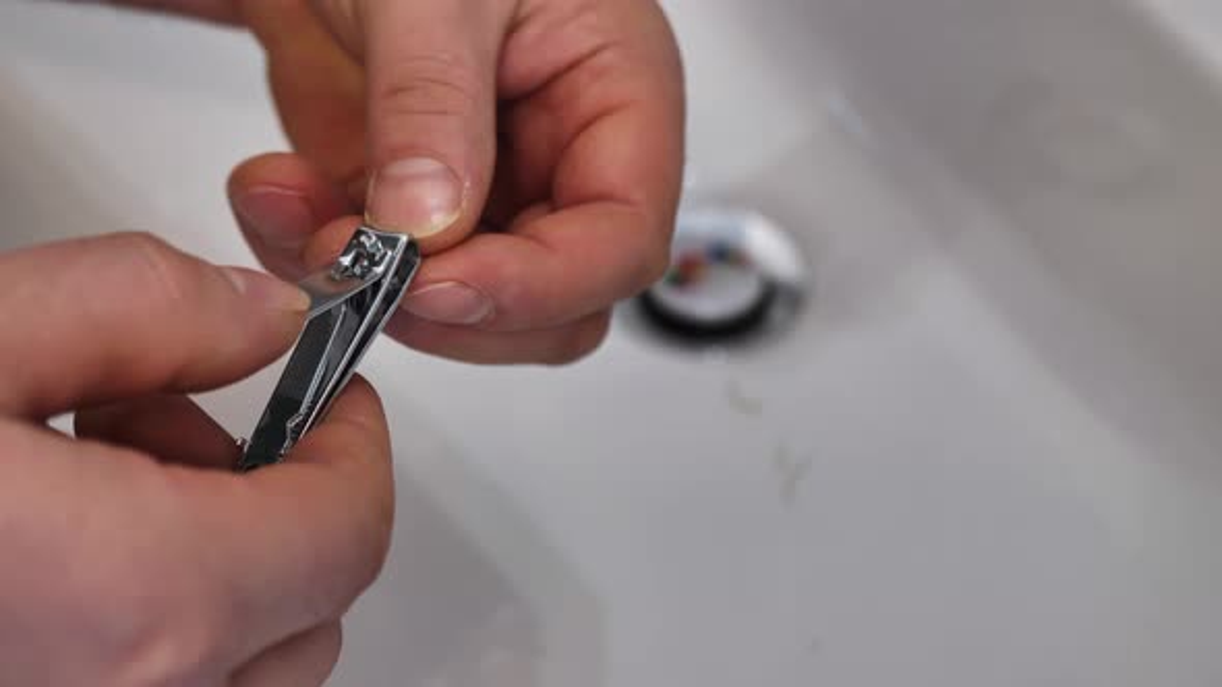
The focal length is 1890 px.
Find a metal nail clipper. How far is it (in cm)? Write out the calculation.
Position in the image: (334, 338)
Endpoints: (247, 470), (396, 234)
Size in pixels = √((396 − 247)² + (470 − 234)²) = 279 px
Physical size ≈ 5.6 cm
Distance from the camera = focal length × physical size / size in pixels = 1890 × 5.6 / 279 = 37.9 cm
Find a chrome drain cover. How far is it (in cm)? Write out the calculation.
Position in the image: (725, 282)
Endpoints: (636, 319), (796, 249)
Size in pixels = √((796 − 636)² + (319 − 249)²) = 175 px
Physical size ≈ 5.2 cm
Distance from the camera = focal length × physical size / size in pixels = 1890 × 5.2 / 175 = 56.2 cm
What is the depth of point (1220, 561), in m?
0.488
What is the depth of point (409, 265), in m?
0.400
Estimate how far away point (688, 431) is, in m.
0.534
